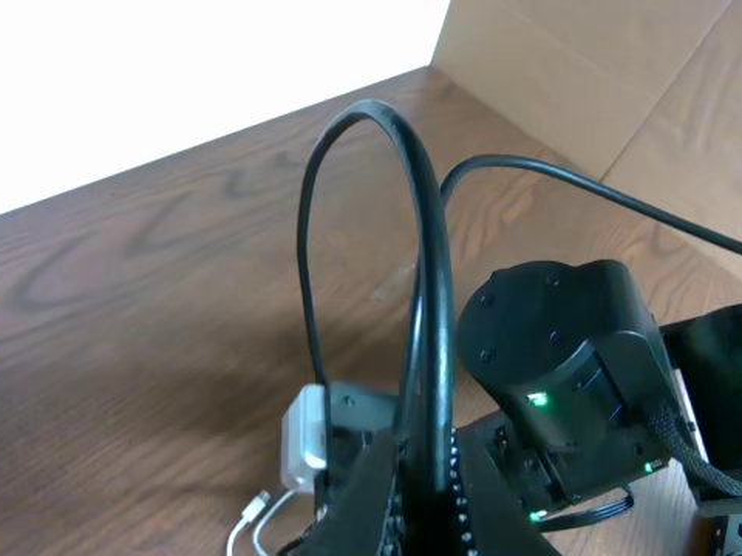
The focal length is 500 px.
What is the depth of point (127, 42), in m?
0.479
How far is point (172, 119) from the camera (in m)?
0.580
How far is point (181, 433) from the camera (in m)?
0.413
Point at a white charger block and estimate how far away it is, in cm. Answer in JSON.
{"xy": [305, 434], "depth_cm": 20.9}
